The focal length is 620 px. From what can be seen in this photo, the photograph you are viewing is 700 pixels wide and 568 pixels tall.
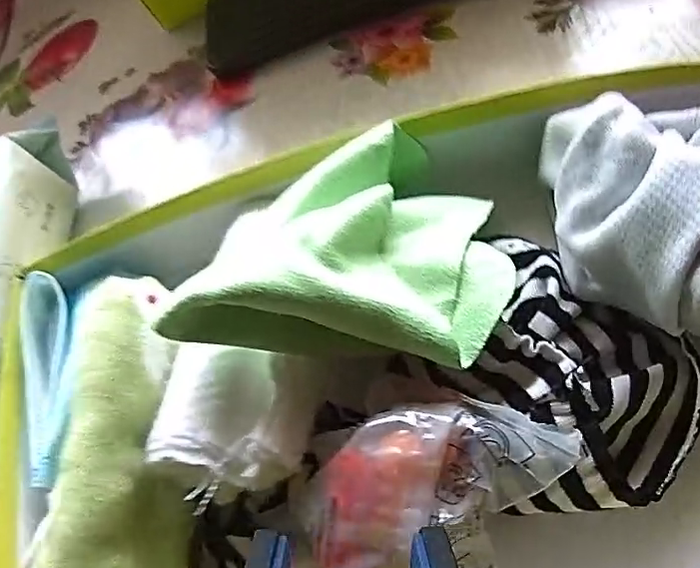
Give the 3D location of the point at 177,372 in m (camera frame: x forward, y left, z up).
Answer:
(0.161, 0.047, -0.023)

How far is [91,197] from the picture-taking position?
285 mm

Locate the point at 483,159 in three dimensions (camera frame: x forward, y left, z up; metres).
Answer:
(0.199, -0.044, 0.042)

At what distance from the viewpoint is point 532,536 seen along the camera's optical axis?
0.151 m

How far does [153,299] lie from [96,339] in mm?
20

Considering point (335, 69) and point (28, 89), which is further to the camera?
point (28, 89)

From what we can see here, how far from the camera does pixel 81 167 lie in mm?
300

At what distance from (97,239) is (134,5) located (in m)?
0.234

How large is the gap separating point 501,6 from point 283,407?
20.5 centimetres

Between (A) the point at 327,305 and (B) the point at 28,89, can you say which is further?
(B) the point at 28,89

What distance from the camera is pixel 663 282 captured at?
130 millimetres

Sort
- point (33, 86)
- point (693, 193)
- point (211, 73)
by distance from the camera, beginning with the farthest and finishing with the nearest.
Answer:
point (33, 86) > point (211, 73) > point (693, 193)

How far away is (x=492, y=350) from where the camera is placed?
14.6 cm

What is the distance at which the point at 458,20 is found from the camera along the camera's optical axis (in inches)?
10.02

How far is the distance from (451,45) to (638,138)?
0.427ft

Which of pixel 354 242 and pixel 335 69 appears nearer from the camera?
pixel 354 242

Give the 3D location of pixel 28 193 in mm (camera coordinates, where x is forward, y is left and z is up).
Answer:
(245, 141, 45)

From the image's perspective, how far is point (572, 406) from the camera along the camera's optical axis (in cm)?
13.6

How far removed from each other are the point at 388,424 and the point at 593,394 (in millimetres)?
50

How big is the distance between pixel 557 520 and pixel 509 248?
7.8cm

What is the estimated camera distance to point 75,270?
225 millimetres

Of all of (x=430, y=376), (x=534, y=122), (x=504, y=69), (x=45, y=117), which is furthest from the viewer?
(x=45, y=117)

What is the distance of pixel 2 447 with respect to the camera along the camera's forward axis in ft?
0.636
